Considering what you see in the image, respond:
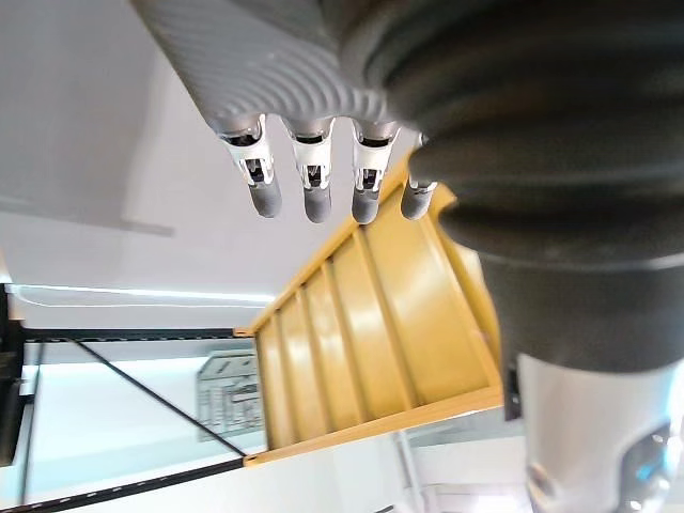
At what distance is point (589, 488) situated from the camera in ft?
0.213

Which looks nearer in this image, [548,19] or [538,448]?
[548,19]

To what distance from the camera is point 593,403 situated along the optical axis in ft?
0.200

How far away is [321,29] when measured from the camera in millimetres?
63

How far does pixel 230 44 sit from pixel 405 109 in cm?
4.1

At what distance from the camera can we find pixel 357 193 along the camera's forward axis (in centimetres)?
17.4

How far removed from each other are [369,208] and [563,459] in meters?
0.143

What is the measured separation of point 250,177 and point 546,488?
0.147 meters

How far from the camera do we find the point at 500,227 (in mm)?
58

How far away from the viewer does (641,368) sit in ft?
0.189

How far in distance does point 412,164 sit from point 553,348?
0.048 m

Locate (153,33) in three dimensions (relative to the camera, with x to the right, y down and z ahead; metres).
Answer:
(-0.045, -0.054, 0.073)

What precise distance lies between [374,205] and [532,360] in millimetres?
130

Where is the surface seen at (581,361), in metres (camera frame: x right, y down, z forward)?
(0.043, 0.017, 0.060)

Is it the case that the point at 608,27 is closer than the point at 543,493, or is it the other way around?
the point at 608,27

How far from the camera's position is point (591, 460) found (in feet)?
0.209

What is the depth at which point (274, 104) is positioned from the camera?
3.64 inches

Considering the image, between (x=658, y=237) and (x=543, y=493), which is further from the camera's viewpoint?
(x=543, y=493)

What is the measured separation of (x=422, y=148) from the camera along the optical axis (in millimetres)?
69

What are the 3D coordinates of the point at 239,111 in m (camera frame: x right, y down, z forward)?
(-0.034, -0.048, 0.097)
